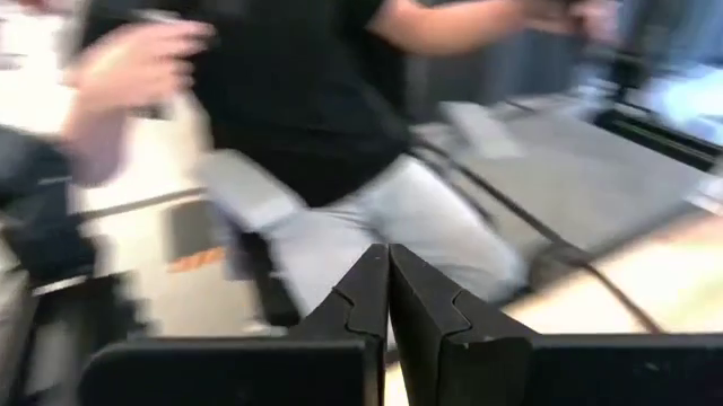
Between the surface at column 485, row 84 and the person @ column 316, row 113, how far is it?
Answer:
205.6 cm.
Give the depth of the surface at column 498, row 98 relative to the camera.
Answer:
245.0 cm.
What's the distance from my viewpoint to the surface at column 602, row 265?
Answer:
41.3 cm.
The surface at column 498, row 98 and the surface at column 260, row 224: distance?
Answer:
228.9 cm.
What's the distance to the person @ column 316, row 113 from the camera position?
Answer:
62.3 cm.
